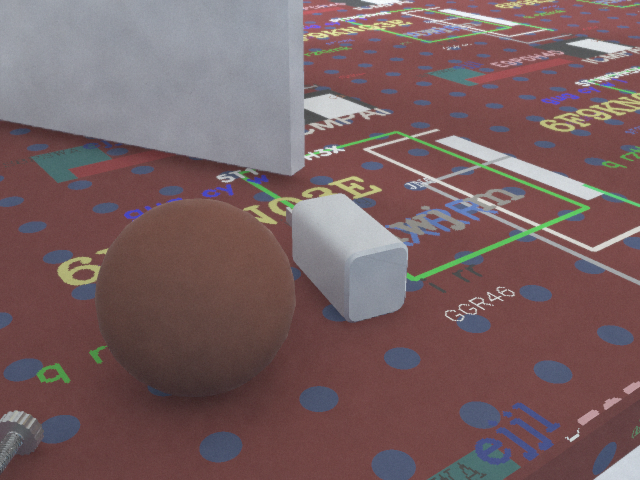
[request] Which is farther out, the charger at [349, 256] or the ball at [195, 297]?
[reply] charger
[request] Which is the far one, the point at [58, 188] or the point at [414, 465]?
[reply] point at [58, 188]
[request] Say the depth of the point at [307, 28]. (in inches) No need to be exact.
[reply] 27
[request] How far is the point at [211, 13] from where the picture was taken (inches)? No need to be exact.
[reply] 13
